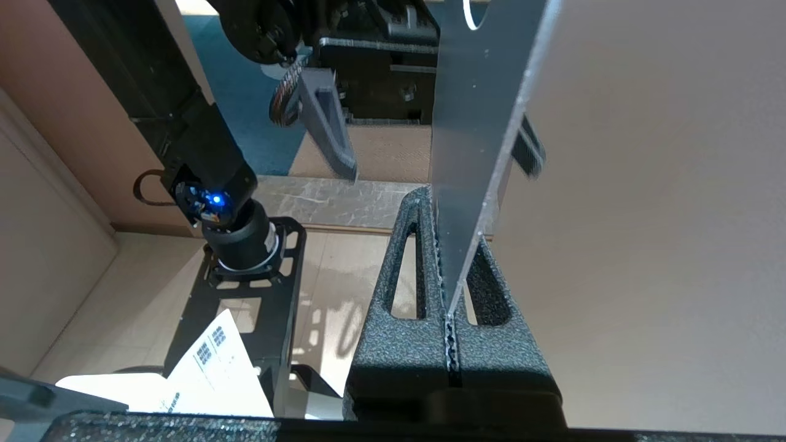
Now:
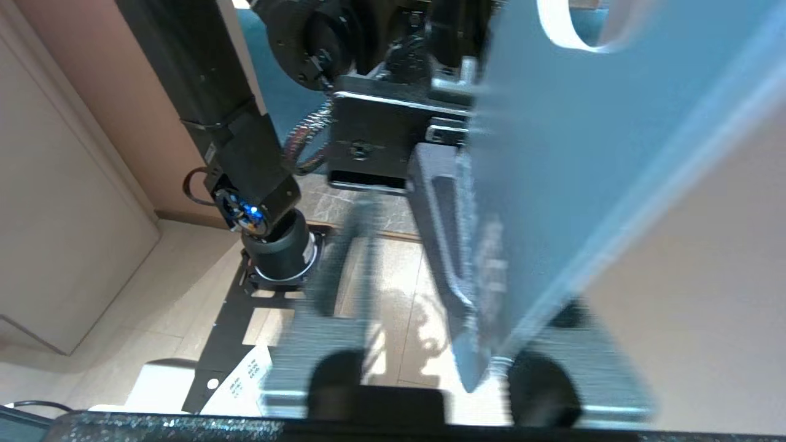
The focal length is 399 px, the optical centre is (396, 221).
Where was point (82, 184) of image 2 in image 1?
[29, 199]
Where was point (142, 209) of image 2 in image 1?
[96, 222]
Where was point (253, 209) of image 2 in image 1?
[215, 197]
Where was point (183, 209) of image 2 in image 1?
[140, 219]
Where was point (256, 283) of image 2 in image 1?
[221, 276]
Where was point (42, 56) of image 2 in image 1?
out of view
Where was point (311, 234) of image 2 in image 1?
[271, 224]
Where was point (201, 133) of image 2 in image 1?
[154, 127]
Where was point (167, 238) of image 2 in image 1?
[127, 250]
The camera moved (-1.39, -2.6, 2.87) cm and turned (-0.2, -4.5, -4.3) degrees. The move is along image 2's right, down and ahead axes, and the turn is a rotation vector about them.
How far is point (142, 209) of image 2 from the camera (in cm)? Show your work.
Same point in image 1: (96, 222)
Lens distortion: small
With the camera's turn undone = (96, 222) rotated by (0.2, 4.5, 4.3) degrees = (143, 200)
Shift in y = 200 - 209 = -9 px, too small to triangulate
Depth by eye ≈ 117.6 cm
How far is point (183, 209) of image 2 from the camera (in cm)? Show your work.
Same point in image 1: (140, 219)
Lens distortion: small
With the camera's turn undone = (140, 219) rotated by (0.2, 4.5, 4.3) degrees = (183, 201)
Shift in y = 201 - 209 = -8 px, too small to triangulate
Depth by eye ≈ 122.0 cm
